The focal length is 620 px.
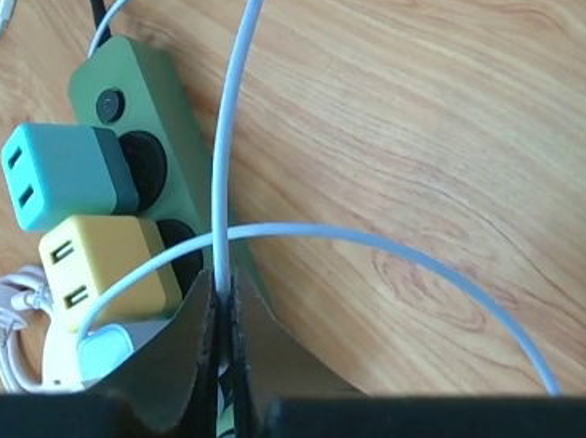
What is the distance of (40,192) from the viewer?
0.224 m

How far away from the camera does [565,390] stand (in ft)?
0.629

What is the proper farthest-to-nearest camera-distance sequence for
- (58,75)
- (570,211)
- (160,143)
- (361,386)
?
(58,75) → (160,143) → (361,386) → (570,211)

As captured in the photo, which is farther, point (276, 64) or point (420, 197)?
point (276, 64)

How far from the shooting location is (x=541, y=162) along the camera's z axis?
0.631 ft

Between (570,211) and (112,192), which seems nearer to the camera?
(570,211)

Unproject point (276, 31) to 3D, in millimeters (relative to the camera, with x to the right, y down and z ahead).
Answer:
(-7, -78, 255)

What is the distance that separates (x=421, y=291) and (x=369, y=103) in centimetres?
7.0

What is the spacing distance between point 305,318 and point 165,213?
72mm

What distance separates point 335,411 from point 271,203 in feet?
0.748

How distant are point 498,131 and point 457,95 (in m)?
0.019

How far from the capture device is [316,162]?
0.246 m

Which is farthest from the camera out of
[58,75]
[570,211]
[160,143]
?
[58,75]

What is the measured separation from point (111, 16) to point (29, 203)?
131mm

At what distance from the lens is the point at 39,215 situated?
0.741 ft

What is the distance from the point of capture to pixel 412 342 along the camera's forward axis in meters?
0.223

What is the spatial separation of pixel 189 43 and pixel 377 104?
0.358 ft

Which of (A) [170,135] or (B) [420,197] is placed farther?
(A) [170,135]

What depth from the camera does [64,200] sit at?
22.8 centimetres

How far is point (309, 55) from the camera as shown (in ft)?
0.804

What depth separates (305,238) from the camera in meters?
0.251

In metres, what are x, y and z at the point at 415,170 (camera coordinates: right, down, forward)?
(0.042, -0.017, 0.219)

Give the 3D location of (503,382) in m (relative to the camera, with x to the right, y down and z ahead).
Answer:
(0.066, 0.052, 0.203)
